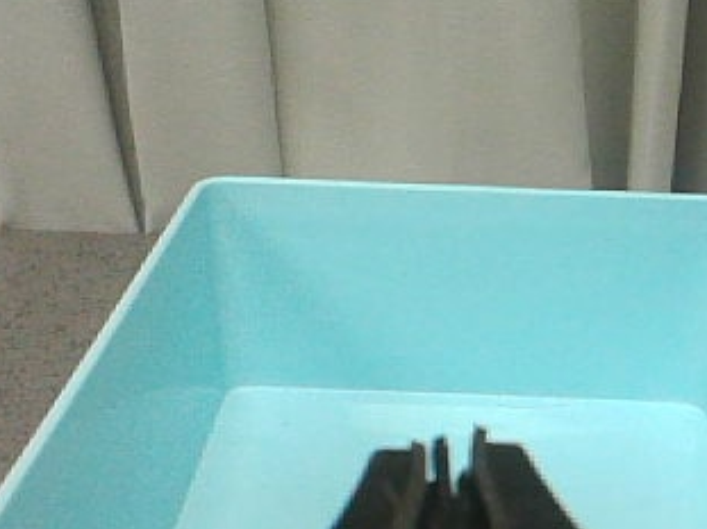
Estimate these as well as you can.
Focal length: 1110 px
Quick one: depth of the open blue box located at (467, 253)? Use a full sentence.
From where the picture was taken, the open blue box located at (467, 253) is about 49 centimeters away.
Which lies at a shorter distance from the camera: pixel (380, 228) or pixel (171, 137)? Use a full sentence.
Of pixel (380, 228) and pixel (171, 137), the camera is closer to pixel (380, 228).
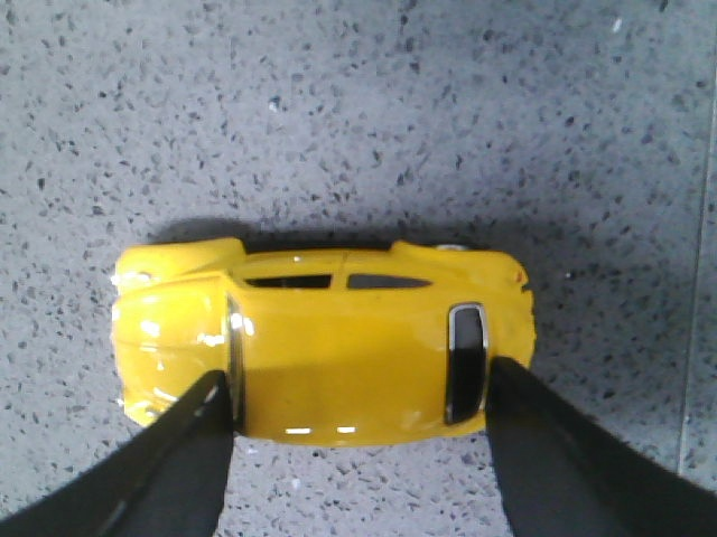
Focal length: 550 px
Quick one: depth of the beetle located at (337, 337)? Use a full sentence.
From where the picture was taken, the beetle located at (337, 337) is about 11 centimeters away.
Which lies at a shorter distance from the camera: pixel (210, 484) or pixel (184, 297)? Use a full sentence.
Of pixel (210, 484) and pixel (184, 297), the camera is closer to pixel (210, 484).
